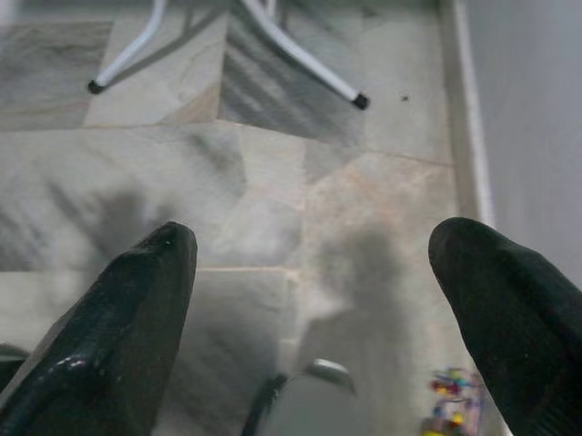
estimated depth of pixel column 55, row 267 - 72.7 centimeters
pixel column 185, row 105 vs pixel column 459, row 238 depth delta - 75.1 centimeters
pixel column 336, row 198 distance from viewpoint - 74.2 centimeters
